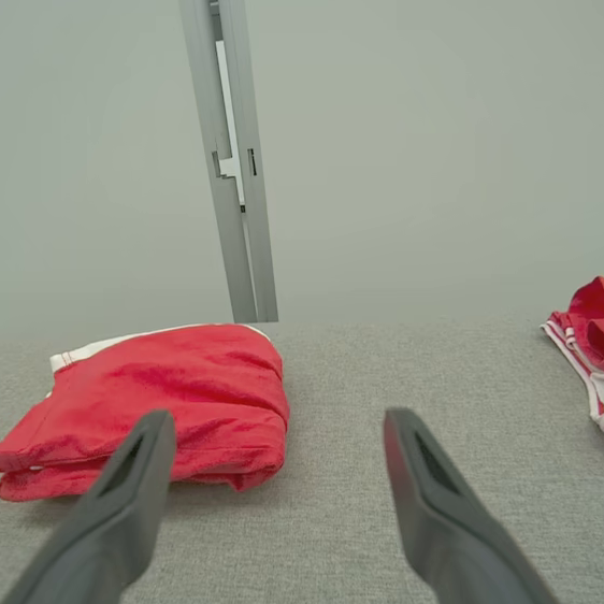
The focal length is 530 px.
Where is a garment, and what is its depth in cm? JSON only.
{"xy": [199, 372], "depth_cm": 32.1}
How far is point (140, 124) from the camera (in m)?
0.752
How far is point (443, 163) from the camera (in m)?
0.703
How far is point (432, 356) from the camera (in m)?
0.410
